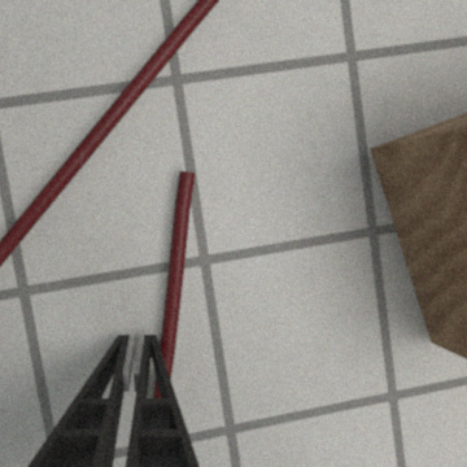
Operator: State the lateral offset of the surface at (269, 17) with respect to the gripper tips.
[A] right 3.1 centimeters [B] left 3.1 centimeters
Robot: A
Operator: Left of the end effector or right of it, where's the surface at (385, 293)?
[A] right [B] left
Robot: A
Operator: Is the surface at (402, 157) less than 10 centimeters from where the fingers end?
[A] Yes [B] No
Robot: A
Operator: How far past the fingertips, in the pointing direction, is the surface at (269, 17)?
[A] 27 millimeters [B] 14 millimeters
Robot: A
